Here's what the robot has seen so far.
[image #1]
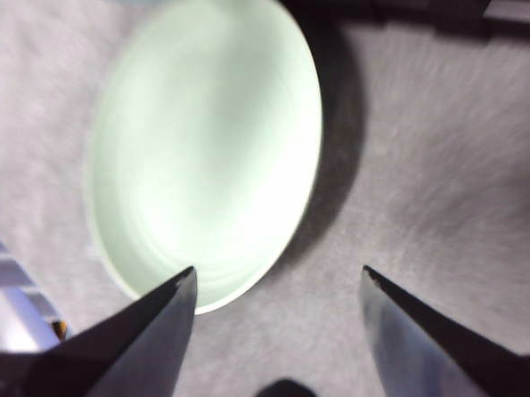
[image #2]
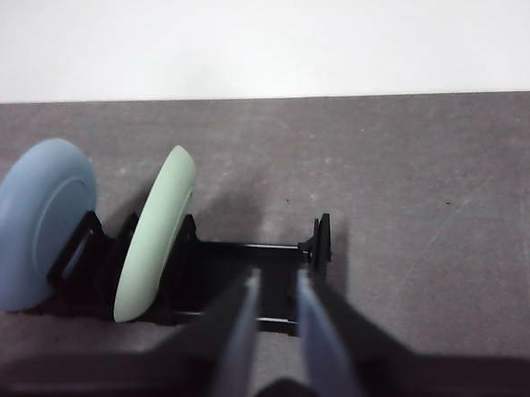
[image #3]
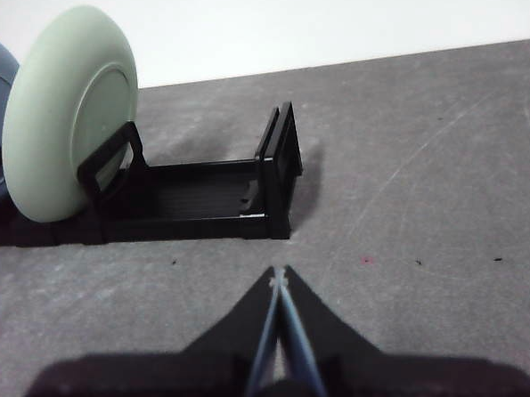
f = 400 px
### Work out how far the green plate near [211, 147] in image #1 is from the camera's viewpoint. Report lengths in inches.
10.6 in

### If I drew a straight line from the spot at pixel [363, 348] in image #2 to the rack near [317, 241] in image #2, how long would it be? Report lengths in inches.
14.2 in

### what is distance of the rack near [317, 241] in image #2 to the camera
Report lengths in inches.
17.2 in

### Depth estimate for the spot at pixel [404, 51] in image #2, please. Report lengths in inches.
27.7 in

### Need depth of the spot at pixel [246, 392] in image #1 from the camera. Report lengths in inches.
9.2 in

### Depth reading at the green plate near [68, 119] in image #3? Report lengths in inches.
12.4 in

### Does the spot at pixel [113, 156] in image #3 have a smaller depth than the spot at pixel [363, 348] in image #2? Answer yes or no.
no

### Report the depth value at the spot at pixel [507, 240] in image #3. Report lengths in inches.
11.4 in

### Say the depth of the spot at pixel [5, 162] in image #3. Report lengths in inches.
11.6 in

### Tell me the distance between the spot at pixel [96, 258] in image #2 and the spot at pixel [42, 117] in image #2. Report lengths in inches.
18.5 in

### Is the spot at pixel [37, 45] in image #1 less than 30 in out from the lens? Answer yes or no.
yes

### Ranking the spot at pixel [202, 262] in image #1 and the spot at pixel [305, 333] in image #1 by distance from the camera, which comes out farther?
the spot at pixel [202, 262] in image #1

